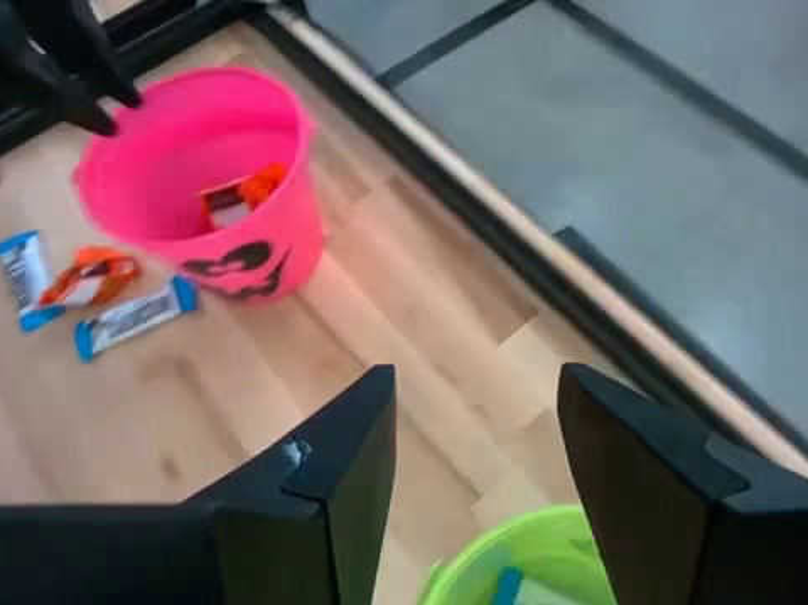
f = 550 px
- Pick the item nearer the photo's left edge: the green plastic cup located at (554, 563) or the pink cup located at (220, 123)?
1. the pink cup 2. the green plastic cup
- 1.
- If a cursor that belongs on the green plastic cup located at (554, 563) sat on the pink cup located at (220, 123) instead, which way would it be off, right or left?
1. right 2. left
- 2.
